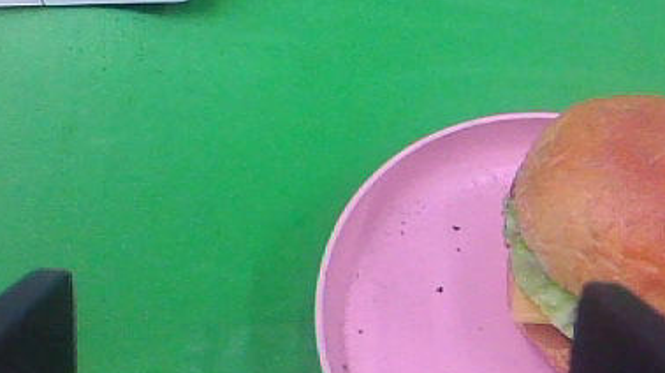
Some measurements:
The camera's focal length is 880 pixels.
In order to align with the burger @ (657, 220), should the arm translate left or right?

That's right.

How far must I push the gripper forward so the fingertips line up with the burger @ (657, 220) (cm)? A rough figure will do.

17 cm in the pointing direction.

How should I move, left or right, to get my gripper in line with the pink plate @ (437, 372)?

Hmm, right.

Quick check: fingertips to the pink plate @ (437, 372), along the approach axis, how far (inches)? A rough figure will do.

Something like 8 in.

